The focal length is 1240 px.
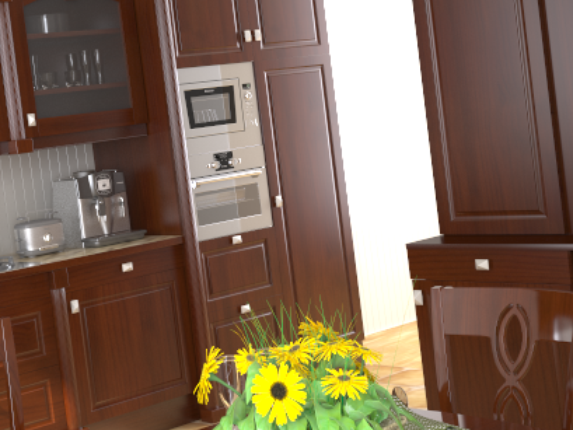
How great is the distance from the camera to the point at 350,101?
6927mm

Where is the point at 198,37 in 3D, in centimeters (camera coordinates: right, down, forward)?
(-39, -79, 543)

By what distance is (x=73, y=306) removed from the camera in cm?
493

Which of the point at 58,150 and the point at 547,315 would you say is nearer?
the point at 547,315

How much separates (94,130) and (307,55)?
1.21 metres

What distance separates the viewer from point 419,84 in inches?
288

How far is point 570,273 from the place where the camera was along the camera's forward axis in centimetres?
383

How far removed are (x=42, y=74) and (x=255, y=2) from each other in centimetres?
115

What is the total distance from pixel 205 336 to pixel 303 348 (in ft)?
11.5

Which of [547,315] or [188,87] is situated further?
[188,87]

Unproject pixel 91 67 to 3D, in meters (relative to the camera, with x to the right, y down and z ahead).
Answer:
(-0.82, -0.62, 5.17)

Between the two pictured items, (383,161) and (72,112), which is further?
(383,161)

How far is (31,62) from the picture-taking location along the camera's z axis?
4971 mm

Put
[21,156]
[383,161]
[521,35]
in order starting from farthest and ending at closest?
[383,161], [21,156], [521,35]

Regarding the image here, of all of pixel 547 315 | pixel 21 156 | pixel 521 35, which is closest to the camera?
pixel 547 315

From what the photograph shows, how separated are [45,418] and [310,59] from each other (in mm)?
2141

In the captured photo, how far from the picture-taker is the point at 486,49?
13.5 feet

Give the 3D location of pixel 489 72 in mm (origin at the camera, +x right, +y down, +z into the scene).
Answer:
(662, -470, 4120)

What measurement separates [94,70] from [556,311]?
10.9 feet

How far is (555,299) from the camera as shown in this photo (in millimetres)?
2234

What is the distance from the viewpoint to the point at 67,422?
4922mm

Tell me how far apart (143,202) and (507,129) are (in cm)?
196

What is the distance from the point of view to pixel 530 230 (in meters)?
4.11
